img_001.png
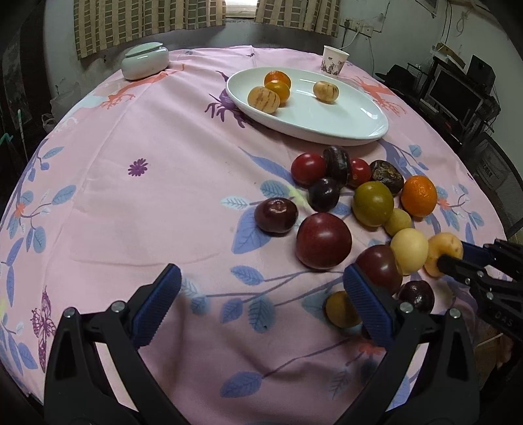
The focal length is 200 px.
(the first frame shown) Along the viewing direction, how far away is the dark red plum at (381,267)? 10.7 cm
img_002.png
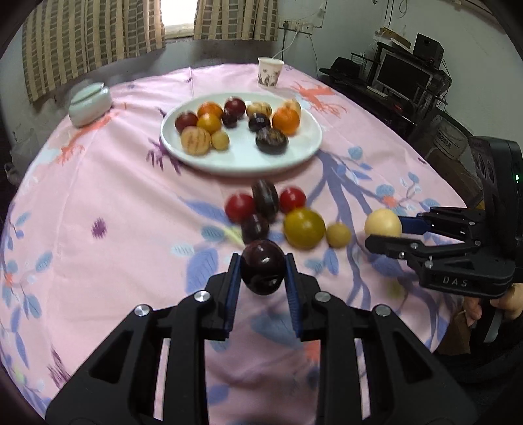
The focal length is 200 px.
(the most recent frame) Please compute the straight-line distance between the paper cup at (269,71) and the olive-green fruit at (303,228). 45.5 cm
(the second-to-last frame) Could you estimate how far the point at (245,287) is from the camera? 12.7 cm
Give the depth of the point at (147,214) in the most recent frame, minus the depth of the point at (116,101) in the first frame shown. -8.0 cm
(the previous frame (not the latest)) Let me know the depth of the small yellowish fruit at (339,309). 10.6 cm
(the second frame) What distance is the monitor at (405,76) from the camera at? 90.9 cm
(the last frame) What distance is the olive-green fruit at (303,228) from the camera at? 17.9 cm
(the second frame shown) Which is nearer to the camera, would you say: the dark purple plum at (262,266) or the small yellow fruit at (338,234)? The dark purple plum
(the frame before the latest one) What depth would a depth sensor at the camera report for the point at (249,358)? 9.6 cm
